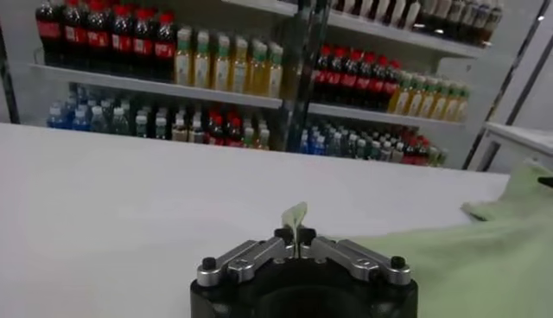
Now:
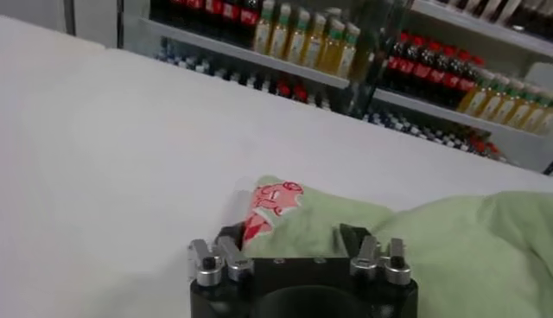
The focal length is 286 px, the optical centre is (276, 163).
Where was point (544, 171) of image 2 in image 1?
[468, 156]
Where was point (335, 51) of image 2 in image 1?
[262, 73]
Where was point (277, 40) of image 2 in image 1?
[200, 69]
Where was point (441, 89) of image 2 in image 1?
[369, 94]
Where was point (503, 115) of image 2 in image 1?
[426, 110]
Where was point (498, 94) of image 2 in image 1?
[418, 92]
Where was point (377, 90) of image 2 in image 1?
[310, 104]
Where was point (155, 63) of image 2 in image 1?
[36, 131]
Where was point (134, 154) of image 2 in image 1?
out of view
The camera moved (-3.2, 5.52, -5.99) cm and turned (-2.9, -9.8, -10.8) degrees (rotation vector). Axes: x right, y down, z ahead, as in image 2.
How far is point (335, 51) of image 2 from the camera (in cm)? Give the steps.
Match in image 1: (262, 73)
Lens distortion: small
Without the rotation = (262, 73) rotated by (2.9, 9.8, 10.8) degrees = (330, 59)
Shift in y = 59 − 51 = 8 px, too small to triangulate
Estimated depth ≈ 118.1 cm
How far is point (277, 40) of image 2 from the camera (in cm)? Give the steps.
Match in image 1: (200, 69)
Lens distortion: small
Without the rotation = (200, 69) rotated by (2.9, 9.8, 10.8) degrees = (269, 47)
Shift in x = 269 − 277 = -8 px, too small to triangulate
Estimated depth ≈ 115.3 cm
